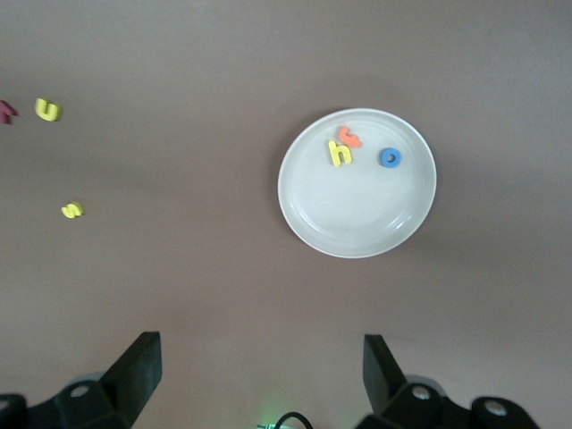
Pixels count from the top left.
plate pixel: (357, 214)
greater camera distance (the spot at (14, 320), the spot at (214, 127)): the spot at (14, 320)
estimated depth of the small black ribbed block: not found
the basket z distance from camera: not in this picture
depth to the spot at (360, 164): 44.5 cm
